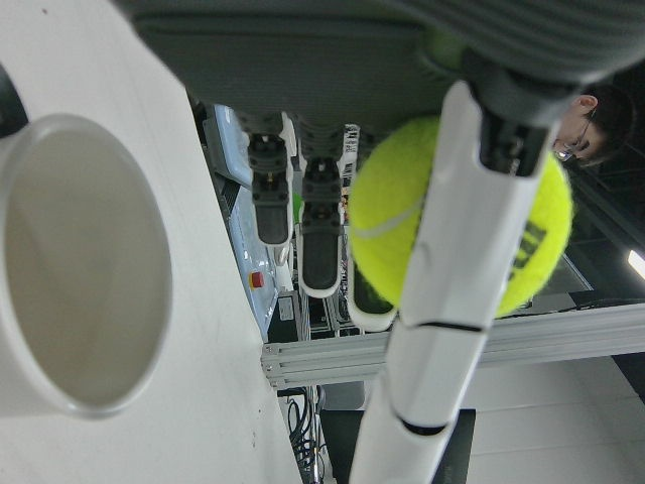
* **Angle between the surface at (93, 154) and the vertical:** 12 deg
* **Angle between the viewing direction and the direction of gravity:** 84 deg
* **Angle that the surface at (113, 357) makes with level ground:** 87 deg
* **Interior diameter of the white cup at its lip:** 8.4 cm
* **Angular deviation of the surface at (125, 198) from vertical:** 11 deg
